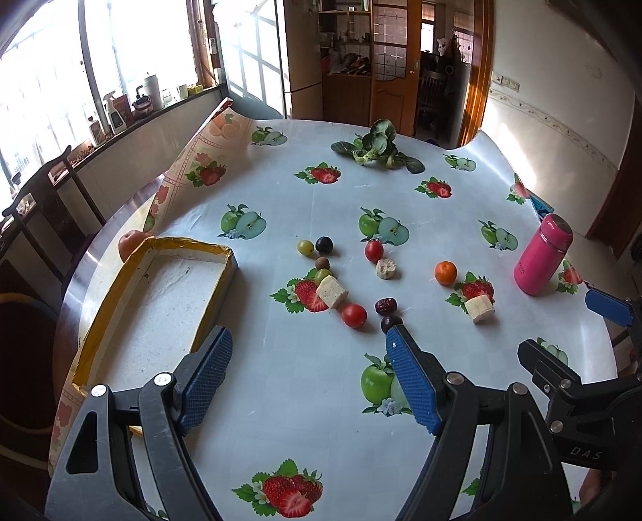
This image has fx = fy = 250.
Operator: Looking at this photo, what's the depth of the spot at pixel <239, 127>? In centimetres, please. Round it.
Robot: ~55cm.
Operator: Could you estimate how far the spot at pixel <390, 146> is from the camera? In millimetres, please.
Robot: ~505mm.
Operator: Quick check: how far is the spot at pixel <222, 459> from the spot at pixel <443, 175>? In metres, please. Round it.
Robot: ~0.68m.
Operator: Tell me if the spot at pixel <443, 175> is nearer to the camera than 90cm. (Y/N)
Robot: Y.
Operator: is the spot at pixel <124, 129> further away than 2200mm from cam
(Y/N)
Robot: N.
